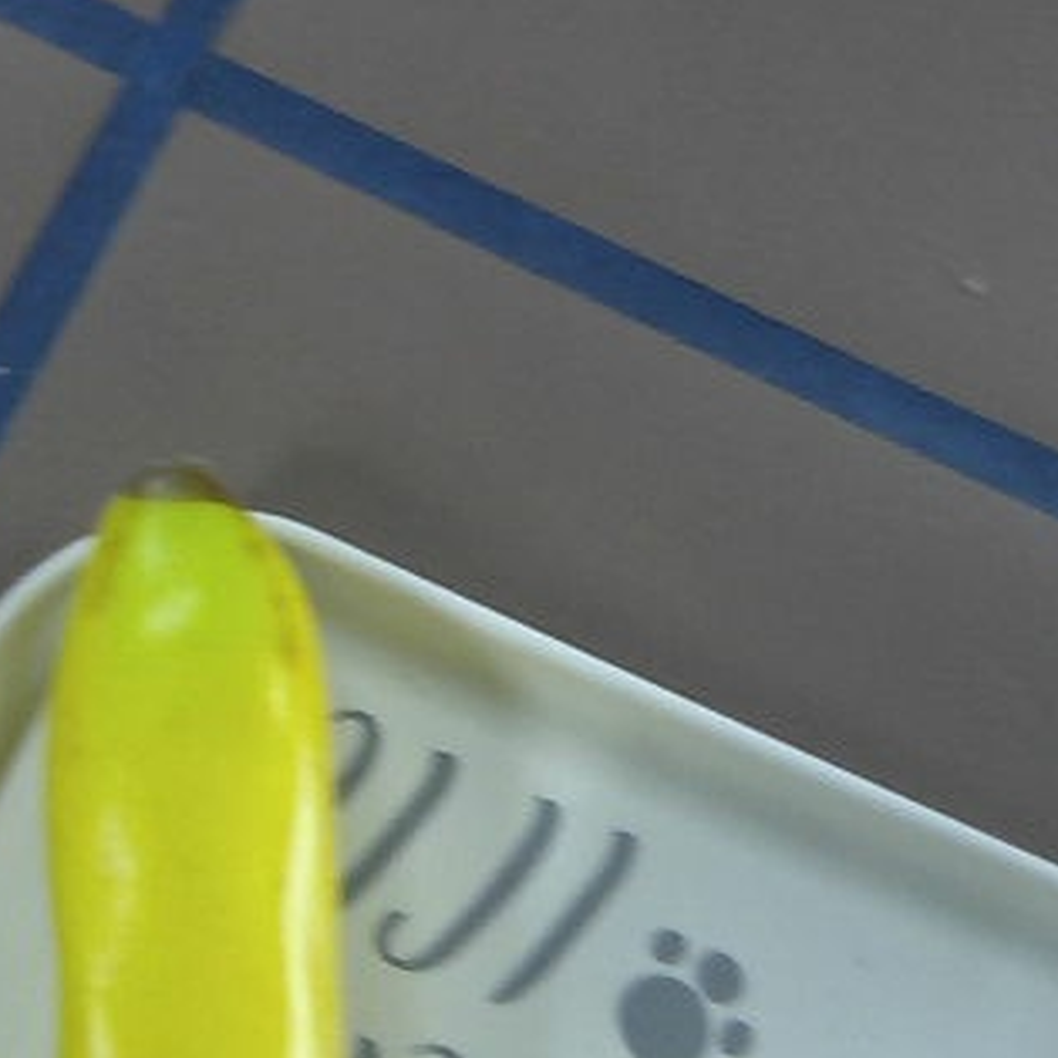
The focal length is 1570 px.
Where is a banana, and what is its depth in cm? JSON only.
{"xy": [190, 817], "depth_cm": 17.9}
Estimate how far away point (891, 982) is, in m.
0.225
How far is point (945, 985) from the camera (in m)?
0.226
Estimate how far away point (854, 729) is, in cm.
23.2
